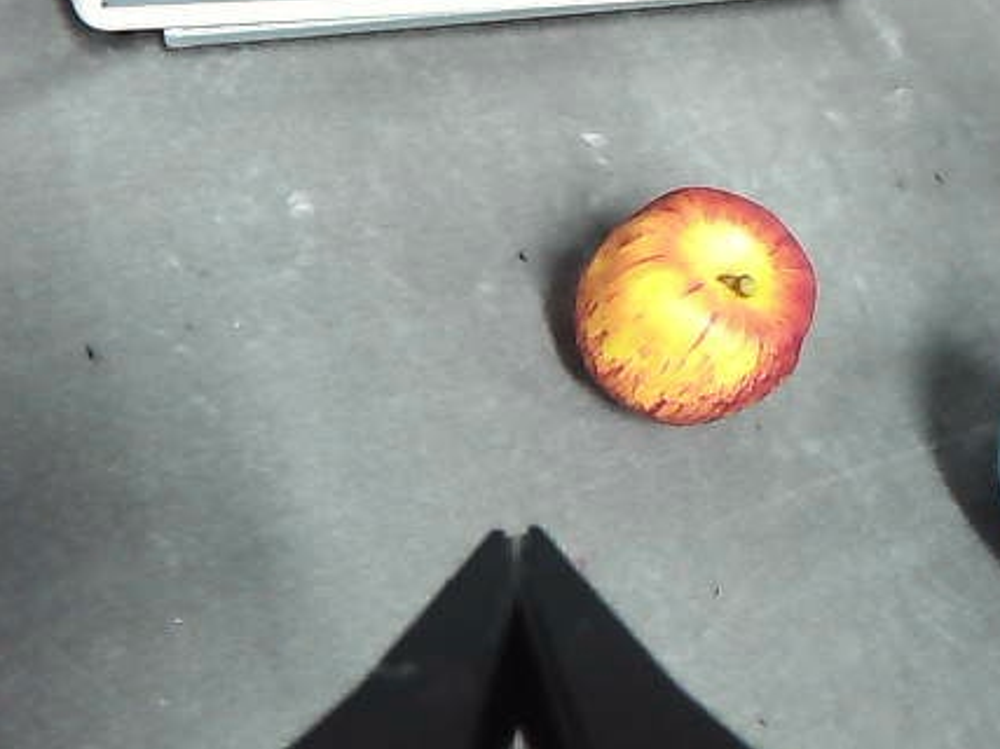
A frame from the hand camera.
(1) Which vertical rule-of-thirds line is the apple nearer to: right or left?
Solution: right
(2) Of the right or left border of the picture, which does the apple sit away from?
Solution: left
